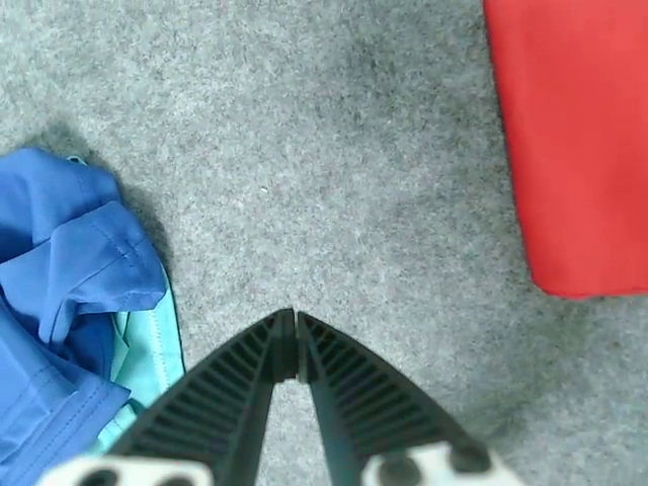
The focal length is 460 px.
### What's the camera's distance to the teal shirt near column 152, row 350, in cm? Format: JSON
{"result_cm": 19.7}

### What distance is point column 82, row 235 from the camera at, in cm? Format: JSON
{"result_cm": 17.0}

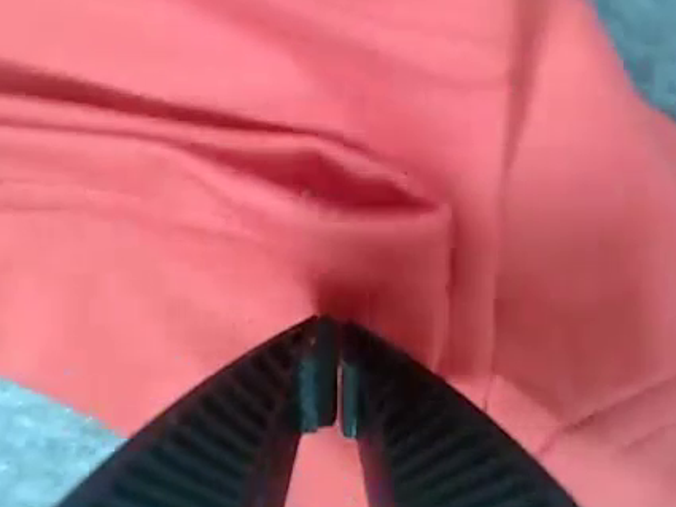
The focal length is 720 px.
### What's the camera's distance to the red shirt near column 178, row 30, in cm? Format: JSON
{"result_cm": 11.8}

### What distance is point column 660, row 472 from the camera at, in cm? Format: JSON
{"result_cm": 14.4}

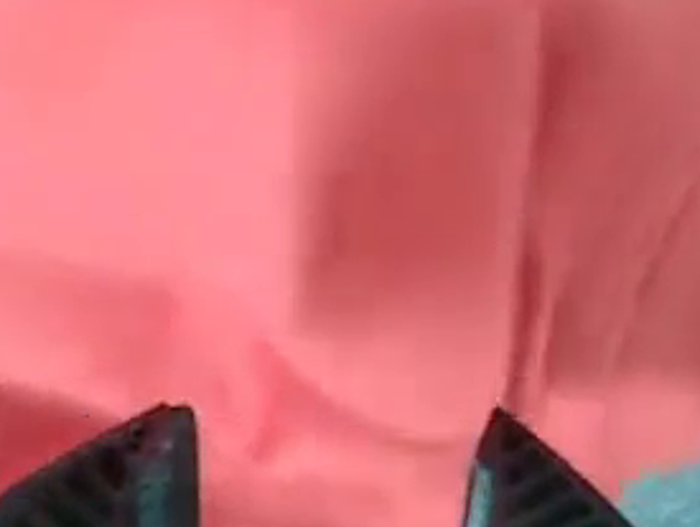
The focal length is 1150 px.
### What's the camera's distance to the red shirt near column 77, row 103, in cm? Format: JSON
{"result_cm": 13.9}

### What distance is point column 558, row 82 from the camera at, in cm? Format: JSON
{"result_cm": 14.4}

